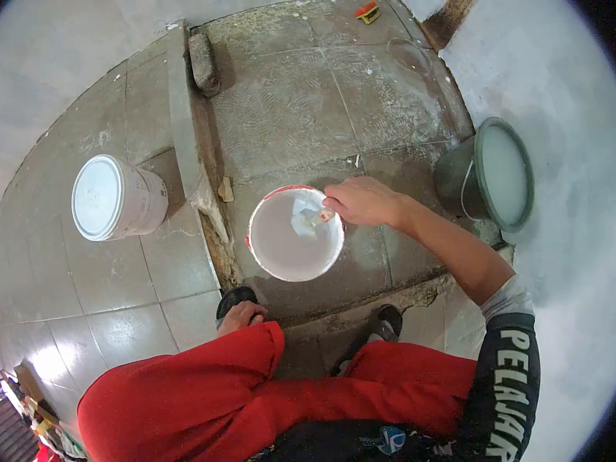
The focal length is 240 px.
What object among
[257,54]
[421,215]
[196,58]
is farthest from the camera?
[257,54]

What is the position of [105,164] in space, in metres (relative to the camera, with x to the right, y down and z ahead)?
(-0.402, -0.138, 0.330)

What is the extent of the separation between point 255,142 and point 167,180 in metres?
0.257

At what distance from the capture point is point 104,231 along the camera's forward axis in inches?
13.24

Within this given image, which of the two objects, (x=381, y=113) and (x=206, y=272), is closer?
(x=206, y=272)

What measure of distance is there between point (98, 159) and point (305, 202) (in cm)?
51.1

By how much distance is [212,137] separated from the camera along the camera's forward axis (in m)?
0.574

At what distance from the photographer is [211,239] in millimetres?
574

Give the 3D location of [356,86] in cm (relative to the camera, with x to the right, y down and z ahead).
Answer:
(15.6, -44.0, 61.8)

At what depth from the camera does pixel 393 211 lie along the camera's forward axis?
33.3 centimetres

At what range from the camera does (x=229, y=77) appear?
570 millimetres

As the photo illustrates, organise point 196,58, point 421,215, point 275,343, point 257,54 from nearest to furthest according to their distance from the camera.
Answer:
point 421,215, point 275,343, point 196,58, point 257,54

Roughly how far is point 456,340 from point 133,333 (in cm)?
104.1

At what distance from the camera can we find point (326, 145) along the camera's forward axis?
616 mm

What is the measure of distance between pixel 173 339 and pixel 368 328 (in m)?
0.547

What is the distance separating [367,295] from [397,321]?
0.115 meters

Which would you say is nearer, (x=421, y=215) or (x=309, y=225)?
(x=421, y=215)

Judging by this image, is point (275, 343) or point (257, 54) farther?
point (257, 54)

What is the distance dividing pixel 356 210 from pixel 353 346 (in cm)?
36.5

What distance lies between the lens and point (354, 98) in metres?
0.617

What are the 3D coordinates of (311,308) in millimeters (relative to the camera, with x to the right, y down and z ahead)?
(12, 210, 624)

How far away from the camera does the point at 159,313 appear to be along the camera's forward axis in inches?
21.38

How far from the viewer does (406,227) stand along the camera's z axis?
322mm
